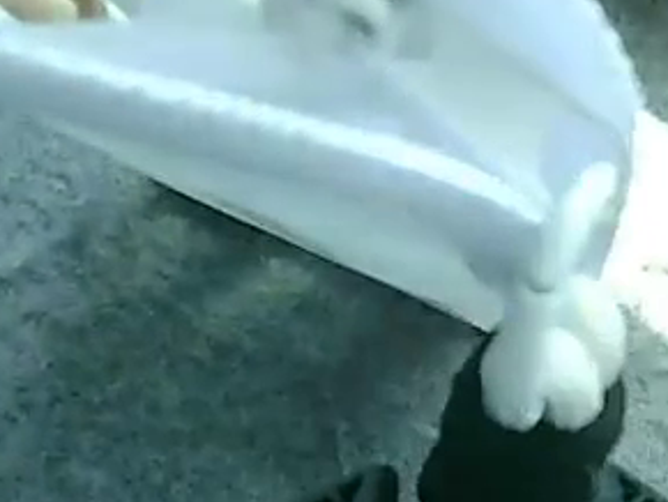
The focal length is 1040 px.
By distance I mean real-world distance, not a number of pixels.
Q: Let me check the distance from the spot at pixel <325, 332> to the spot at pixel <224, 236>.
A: 4.2 cm
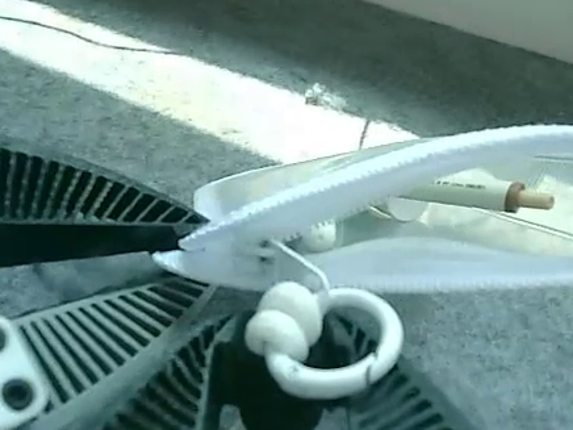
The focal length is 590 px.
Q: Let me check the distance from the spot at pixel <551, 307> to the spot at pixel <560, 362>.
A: 3.1 cm
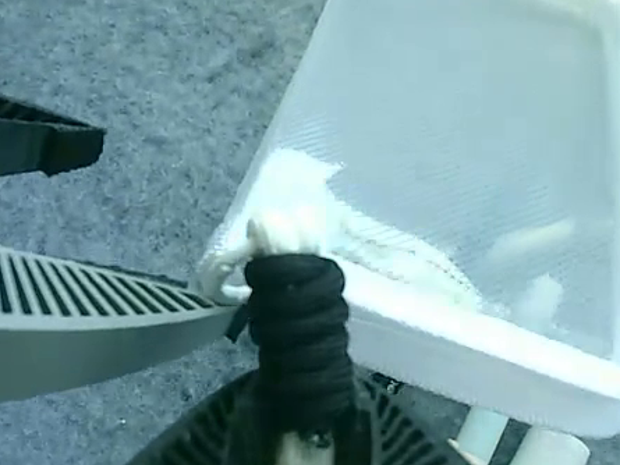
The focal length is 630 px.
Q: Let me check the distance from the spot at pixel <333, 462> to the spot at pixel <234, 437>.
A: 2.1 cm
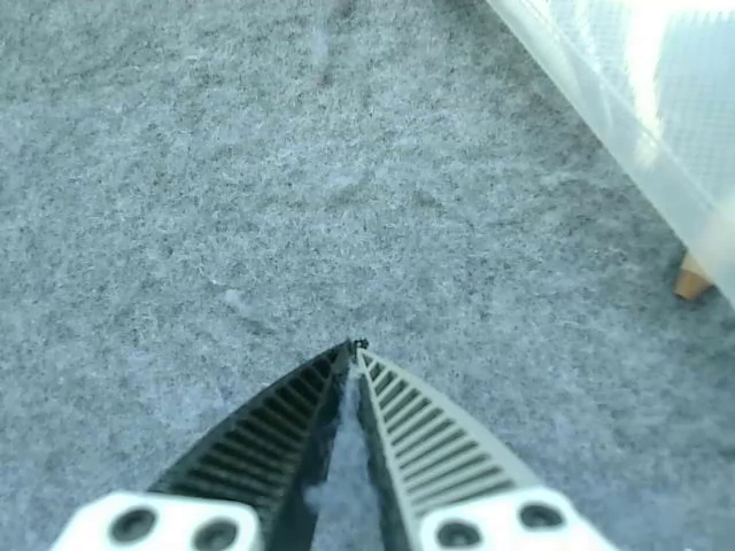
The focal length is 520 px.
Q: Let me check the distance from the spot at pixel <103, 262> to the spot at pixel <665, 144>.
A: 17.1 cm
